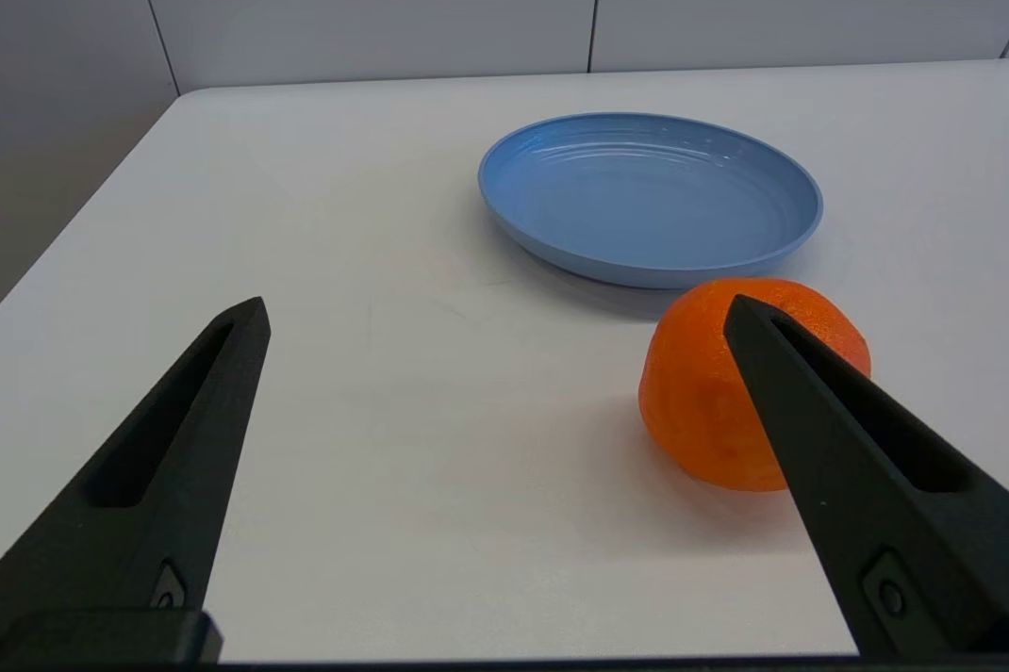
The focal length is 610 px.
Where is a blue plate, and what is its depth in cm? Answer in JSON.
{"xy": [653, 202], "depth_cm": 39.3}
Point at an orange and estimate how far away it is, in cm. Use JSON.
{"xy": [696, 401], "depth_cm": 21.3}
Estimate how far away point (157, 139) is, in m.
0.503
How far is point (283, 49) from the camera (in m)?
0.571
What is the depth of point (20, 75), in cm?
58.1
